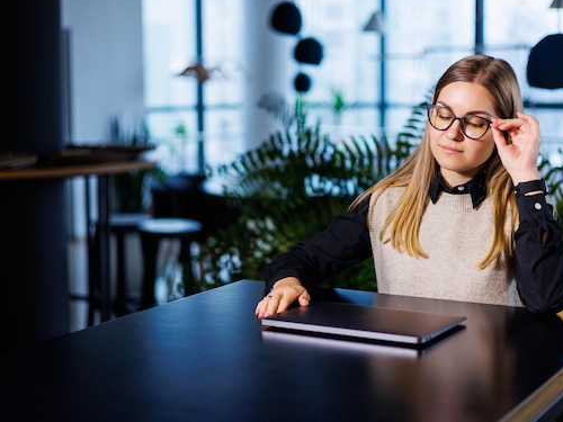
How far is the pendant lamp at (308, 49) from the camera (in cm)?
741.4
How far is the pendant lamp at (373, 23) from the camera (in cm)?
991.4
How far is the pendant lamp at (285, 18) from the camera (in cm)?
699.6
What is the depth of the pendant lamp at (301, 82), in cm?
866.8
